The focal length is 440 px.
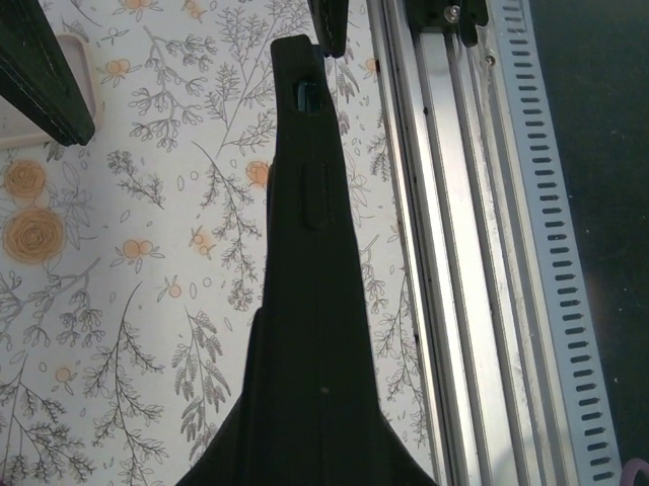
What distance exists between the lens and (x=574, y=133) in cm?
39.4

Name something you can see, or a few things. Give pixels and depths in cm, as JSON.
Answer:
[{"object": "metal rail", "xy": [443, 253], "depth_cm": 35.3}]

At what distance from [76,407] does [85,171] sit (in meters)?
0.161

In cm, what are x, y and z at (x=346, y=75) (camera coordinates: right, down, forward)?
(1.7, -13.7, 35.8)

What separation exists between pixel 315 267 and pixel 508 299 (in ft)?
1.083

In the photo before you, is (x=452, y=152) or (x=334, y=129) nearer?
(x=334, y=129)

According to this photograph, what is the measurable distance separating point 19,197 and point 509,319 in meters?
0.373

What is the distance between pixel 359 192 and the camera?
0.345 m

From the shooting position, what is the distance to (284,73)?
105mm

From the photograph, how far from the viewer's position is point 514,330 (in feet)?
1.160

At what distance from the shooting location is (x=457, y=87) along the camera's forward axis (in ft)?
1.257

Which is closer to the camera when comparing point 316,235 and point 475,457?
point 316,235

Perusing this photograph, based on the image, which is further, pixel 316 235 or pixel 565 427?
pixel 565 427

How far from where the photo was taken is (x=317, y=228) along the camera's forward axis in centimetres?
6.8

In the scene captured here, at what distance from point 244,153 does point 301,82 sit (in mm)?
234

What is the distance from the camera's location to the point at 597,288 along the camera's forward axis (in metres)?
0.374

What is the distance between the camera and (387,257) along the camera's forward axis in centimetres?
34.2

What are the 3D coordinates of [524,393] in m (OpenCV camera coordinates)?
(0.154, 0.116, 0.347)
